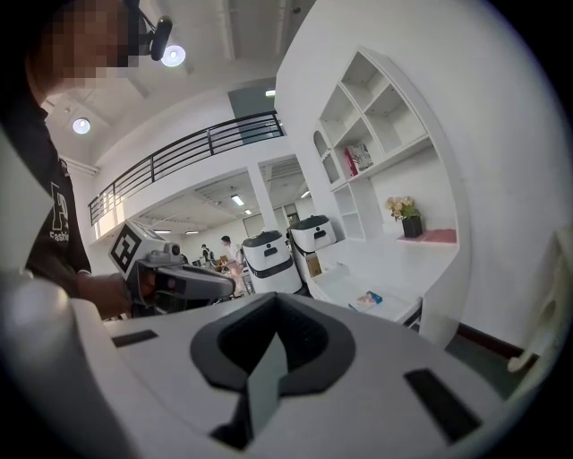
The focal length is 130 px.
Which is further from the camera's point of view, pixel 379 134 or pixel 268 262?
pixel 268 262

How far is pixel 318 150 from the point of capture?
1.229m

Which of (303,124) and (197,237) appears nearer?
(303,124)

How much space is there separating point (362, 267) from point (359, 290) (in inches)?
4.77

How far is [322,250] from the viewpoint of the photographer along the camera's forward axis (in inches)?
49.44

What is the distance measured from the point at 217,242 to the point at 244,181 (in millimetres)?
3302

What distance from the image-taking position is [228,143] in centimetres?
254.1

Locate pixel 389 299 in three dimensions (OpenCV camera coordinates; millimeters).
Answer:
(471, 310, 462)

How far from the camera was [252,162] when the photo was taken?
240.6cm

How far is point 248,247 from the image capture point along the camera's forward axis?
1620 millimetres

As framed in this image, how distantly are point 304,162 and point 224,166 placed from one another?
59.02 inches

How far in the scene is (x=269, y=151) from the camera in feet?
8.016

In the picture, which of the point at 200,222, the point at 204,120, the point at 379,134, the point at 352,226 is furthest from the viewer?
the point at 200,222

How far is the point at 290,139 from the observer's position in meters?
2.406

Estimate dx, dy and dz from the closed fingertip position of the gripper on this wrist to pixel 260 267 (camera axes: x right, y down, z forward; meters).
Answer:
(-0.233, 0.407, 1.466)

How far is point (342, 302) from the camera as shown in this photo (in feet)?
1.941

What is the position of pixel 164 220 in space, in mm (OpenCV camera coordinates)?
(-3867, -292, 3683)

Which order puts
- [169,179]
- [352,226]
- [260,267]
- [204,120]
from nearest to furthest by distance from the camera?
[352,226], [260,267], [169,179], [204,120]

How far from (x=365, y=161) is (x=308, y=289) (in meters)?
1.595

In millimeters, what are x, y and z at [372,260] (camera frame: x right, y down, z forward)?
(510, 177, 671)

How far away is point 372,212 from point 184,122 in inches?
168.30

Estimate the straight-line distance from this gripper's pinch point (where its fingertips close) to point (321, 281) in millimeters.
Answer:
815

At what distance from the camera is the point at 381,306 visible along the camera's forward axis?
1.492 feet

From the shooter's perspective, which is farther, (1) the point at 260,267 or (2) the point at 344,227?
(1) the point at 260,267

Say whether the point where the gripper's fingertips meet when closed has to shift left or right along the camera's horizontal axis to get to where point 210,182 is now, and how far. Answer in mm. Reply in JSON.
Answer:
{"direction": "left", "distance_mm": 1414}

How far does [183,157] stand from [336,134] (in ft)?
10.053

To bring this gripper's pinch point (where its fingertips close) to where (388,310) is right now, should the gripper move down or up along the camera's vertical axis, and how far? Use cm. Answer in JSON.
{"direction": "down", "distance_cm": 27.7}
